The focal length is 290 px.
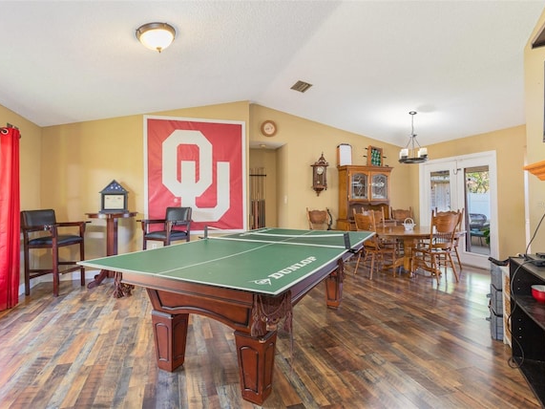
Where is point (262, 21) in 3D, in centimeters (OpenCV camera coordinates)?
(-10, -170, 266)

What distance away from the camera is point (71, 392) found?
168 centimetres

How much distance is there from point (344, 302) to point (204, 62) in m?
3.09

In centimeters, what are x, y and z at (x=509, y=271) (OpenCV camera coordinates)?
(171, 49, 212)

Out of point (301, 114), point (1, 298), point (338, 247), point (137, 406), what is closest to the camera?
point (137, 406)

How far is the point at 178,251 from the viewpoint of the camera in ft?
7.14

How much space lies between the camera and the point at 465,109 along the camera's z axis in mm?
4225

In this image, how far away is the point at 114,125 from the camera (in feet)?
14.0

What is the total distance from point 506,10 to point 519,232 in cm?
329

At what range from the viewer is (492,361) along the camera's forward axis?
2.03 metres

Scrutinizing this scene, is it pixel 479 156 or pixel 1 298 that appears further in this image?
pixel 479 156

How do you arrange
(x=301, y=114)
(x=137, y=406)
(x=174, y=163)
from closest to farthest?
(x=137, y=406)
(x=174, y=163)
(x=301, y=114)

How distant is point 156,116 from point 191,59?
167 cm

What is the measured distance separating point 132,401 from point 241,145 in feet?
12.5

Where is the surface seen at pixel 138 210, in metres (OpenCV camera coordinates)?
(-2.06, 0.10, 4.35)

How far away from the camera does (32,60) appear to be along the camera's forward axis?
247 centimetres

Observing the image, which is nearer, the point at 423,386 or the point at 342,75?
the point at 423,386

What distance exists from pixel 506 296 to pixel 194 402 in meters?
2.39

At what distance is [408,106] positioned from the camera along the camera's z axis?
14.4ft

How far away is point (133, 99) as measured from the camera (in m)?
3.79

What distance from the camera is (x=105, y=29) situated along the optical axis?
227 cm

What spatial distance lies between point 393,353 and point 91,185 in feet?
14.3

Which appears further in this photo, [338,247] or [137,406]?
[338,247]
